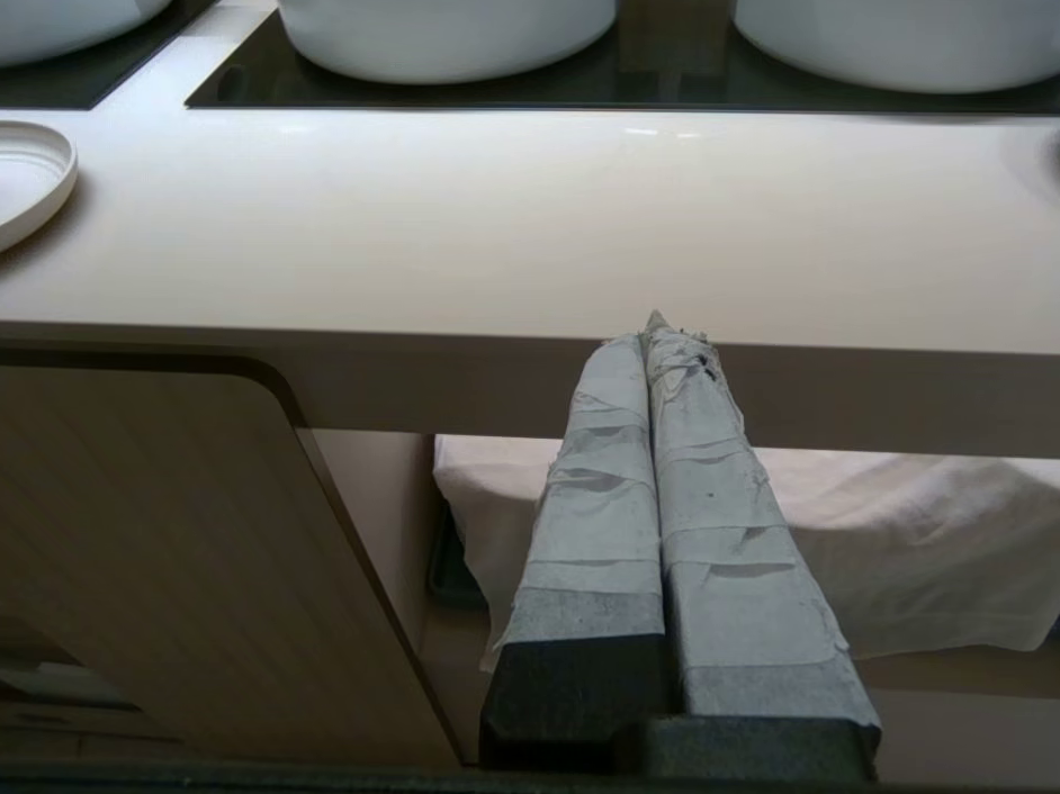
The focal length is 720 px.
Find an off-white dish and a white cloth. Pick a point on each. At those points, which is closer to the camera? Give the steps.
Off-white dish: pixel (389, 33), depth: about 57.0 cm
White cloth: pixel (966, 548), depth: about 67.5 cm
Comparison: 57.0 < 67.5
Closer: off-white dish
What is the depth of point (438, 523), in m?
0.79
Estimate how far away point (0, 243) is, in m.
0.45
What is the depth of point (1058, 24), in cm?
54.1
